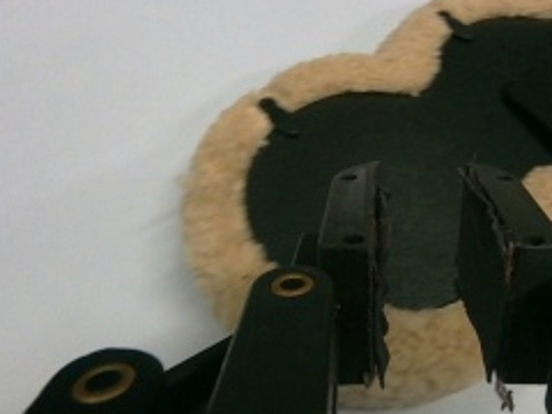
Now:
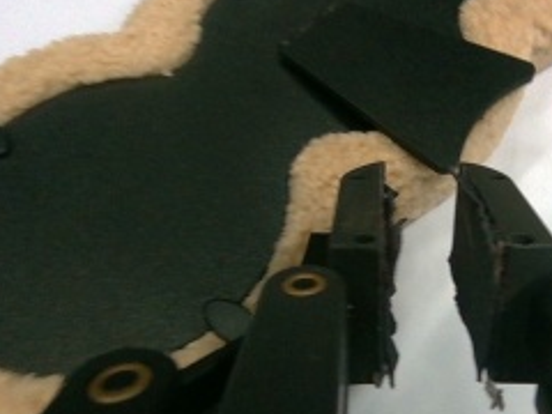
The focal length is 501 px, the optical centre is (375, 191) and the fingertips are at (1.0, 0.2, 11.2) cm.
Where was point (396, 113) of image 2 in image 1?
out of view
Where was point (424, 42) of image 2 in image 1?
out of view
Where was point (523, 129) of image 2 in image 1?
out of view
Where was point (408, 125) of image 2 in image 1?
out of view
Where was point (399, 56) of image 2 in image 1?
out of view
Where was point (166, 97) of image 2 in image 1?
[414, 113]
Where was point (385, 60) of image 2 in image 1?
out of view
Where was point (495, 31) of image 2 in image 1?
out of view
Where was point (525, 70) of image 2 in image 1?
out of view
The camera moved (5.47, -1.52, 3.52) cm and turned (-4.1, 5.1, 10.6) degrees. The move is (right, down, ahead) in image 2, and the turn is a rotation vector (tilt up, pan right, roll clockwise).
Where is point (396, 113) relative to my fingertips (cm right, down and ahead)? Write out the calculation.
Same point in image 1: out of view, so can't triangulate
Estimated depth ≈ 14.1 cm
Right of the camera = (x - centre x) · depth / focal length = (396 - 375) · 14.1 / 501 = 0.6 cm
Down from the camera = (y - centre y) · depth / focal length = (113 - 191) · 14.1 / 501 = -2.2 cm
From the fingertips = (right, down, depth) - fingertips = (0.6, -2.2, 14.1) - (1.0, 0.2, 11.2) = (-0.4, -2.4, 2.9) cm
If I closed now, would that point be between the fingertips? no
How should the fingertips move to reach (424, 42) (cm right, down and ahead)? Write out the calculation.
Same point in image 1: out of view, so can't triangulate
Estimated depth ≈ 15.9 cm
Right of the camera = (x - centre x) · depth / focal length = (424 - 375) · 15.9 / 501 = 1.6 cm
Down from the camera = (y - centre y) · depth / focal length = (42 - 191) · 15.9 / 501 = -4.7 cm
From the fingertips = (right, down, depth) - fingertips = (1.6, -4.7, 15.9) - (1.0, 0.2, 11.2) = (0.6, -4.9, 4.7) cm
If I closed now, would that point be between the fingertips? no
